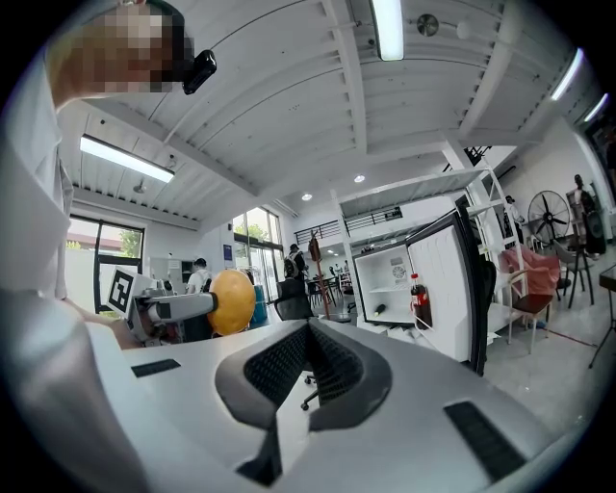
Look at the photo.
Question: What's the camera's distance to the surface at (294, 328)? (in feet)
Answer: The camera is 0.3 feet from the surface at (294, 328).

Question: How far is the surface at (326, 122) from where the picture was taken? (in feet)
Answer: Looks like 4.7 feet.

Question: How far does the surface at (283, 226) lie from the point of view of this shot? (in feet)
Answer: I'd estimate 19.3 feet.

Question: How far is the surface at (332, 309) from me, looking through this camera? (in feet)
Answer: Maybe 10.6 feet.

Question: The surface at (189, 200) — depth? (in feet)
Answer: Maybe 7.3 feet.

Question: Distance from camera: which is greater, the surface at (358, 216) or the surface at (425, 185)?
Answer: My answer is the surface at (358, 216).

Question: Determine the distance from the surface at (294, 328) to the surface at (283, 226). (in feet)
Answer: Looks like 19.5 feet.

